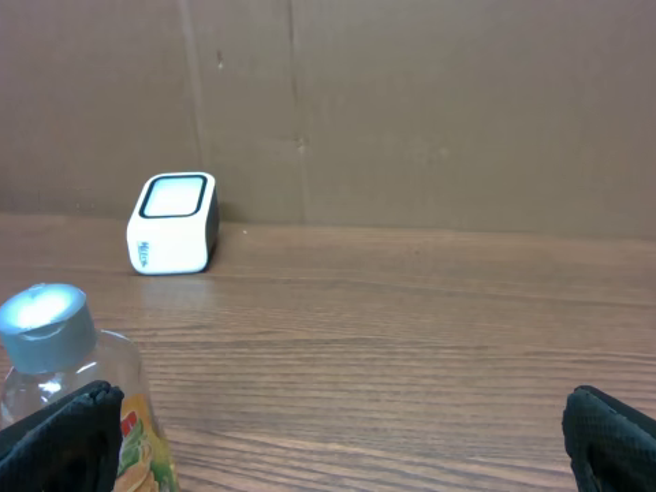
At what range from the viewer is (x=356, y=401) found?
0.340 m

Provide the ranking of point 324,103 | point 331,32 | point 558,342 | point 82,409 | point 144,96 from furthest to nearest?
point 144,96, point 324,103, point 331,32, point 558,342, point 82,409

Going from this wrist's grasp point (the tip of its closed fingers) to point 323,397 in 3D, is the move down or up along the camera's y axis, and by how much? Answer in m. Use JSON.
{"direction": "down", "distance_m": 0.083}

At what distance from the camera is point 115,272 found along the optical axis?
0.545m

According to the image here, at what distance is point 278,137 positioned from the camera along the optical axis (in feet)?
2.012

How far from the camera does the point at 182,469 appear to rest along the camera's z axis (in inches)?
11.62

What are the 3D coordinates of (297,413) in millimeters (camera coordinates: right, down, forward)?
(-22, 125, 334)

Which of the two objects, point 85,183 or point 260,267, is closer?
point 260,267

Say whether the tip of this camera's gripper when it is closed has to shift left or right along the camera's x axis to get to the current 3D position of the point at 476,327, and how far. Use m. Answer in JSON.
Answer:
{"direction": "right", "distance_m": 0.137}

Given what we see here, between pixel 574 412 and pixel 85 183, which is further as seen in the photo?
pixel 85 183

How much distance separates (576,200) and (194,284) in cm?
49.4

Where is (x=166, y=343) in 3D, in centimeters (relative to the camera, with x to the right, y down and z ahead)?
(-14.8, 9.0, 41.6)

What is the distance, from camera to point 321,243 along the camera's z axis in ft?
1.959

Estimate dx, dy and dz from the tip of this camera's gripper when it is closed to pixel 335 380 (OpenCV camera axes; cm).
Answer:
(0.1, 7.5, 26.6)

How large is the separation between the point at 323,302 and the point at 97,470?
38.1 centimetres

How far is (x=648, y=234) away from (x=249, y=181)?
0.554 m

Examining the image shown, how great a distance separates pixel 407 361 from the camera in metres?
0.378

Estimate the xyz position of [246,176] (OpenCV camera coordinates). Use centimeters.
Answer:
(-11.6, -10.0, 64.8)

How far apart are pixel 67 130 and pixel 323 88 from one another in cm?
39.7

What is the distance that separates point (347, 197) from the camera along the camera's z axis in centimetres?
63.0

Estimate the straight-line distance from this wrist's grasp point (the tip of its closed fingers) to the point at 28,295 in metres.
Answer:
0.160

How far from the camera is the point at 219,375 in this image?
37.6 cm

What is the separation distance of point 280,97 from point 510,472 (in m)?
0.496

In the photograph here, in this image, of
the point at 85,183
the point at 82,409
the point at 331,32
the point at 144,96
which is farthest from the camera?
the point at 85,183

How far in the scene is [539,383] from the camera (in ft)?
1.131

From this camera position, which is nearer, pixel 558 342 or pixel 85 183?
pixel 558 342

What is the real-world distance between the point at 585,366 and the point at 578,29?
0.380m
